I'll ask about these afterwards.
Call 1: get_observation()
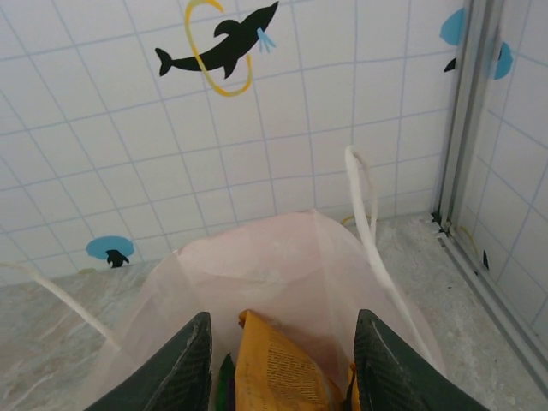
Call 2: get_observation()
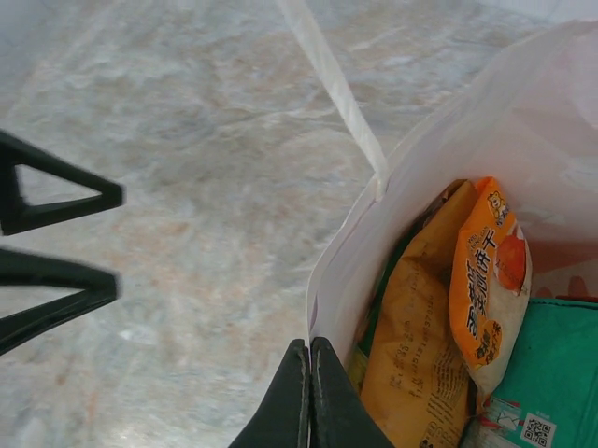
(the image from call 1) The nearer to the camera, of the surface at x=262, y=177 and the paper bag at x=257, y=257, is the paper bag at x=257, y=257.
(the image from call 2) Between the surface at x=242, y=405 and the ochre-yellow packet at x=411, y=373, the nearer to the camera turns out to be the ochre-yellow packet at x=411, y=373.
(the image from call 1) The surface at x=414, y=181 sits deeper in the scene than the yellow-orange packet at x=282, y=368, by 32.5 cm.
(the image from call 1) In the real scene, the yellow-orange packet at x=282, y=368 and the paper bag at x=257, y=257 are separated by 9.8 cm, point to point.
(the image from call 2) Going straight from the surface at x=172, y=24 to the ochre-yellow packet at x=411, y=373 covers 52.9 cm.
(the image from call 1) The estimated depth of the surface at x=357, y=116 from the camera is 51.8 cm.
